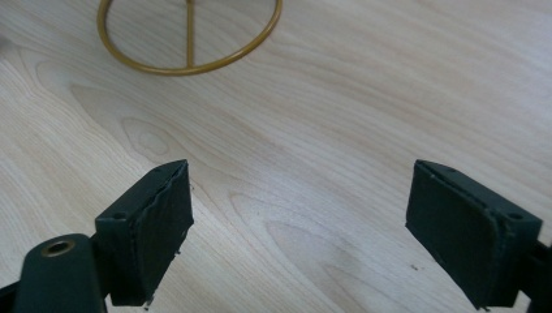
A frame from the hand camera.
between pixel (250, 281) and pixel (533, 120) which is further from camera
pixel (533, 120)
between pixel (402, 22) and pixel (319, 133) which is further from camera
pixel (402, 22)
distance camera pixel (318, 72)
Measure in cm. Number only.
20.7
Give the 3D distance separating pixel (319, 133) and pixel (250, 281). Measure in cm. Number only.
9.8
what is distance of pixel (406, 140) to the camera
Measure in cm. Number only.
18.1
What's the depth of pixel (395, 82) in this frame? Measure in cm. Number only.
20.0
